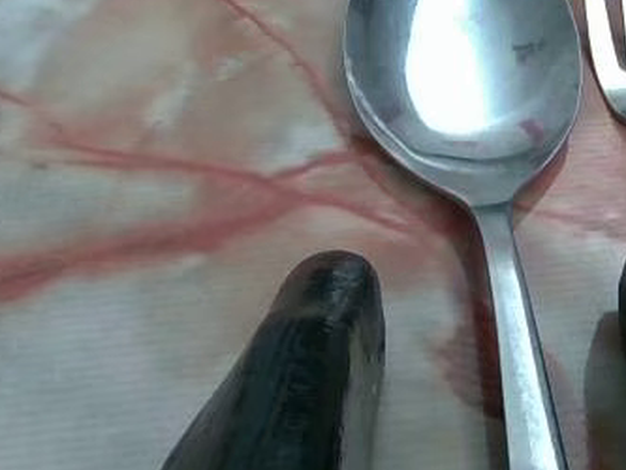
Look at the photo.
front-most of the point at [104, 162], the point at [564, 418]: point at [564, 418]
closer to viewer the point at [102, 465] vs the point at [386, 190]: point at [102, 465]
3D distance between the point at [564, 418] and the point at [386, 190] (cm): 4.5
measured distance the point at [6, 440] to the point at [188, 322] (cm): 2.7
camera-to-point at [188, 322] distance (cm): 11.1
